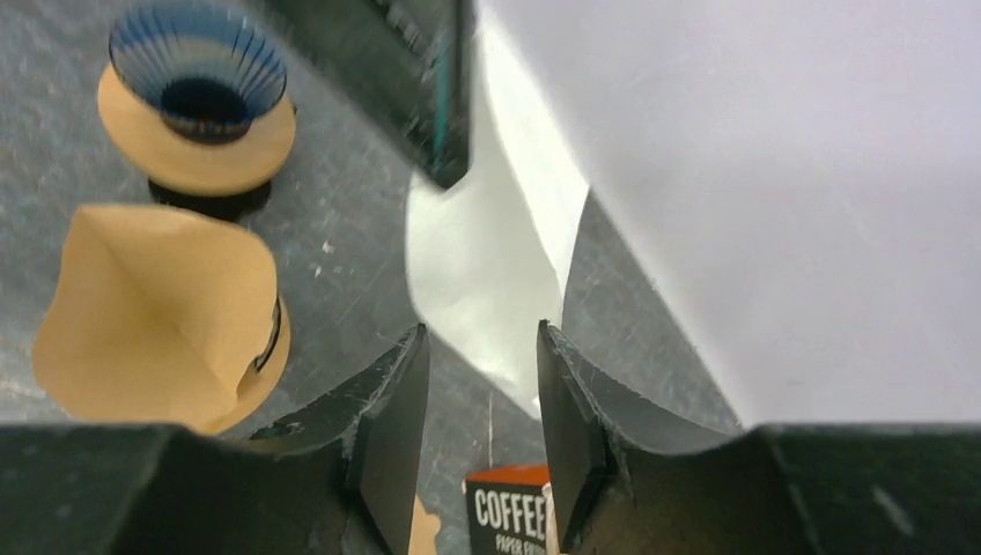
Where is the brown filter near <157, 330> left-right relative to the gripper fingers, and how far (centimeters)? Answer in JSON. Use signs: + is right.
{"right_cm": -18.0}
how far ahead of the gripper tips is the brown filter near <157, 330> along its axis
Give it in centimeters. Answer in JSON.
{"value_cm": 6.9}
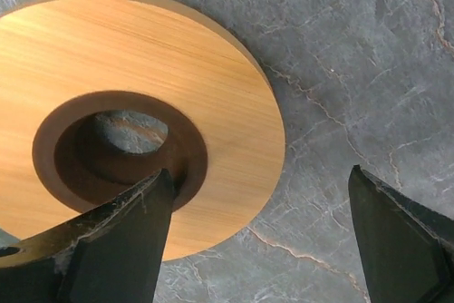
Where is the wooden disc left-right relative to the gripper fingers, and how far (centimeters)? Answer in JSON. Positive means right.
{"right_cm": -5.2}
how far ahead of the gripper tips is the wooden disc along its axis
Give it in centimeters. Answer in JSON.
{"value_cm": 1.7}
